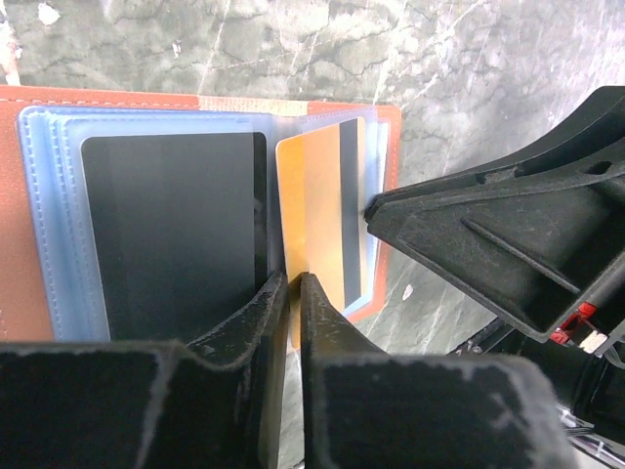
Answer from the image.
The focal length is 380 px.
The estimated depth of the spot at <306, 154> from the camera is 14cm.
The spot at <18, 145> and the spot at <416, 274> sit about 20cm from each other.
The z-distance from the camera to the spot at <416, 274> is 23cm.
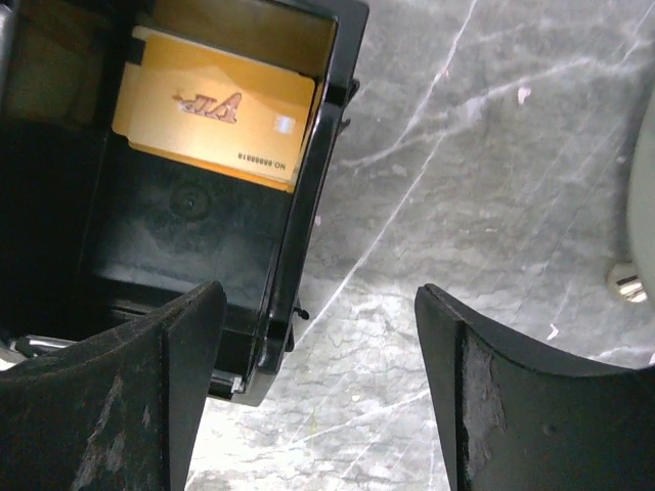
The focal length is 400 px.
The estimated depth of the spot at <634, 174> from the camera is 23cm.
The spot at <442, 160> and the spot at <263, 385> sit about 16cm from each other.
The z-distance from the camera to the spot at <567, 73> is 24cm.
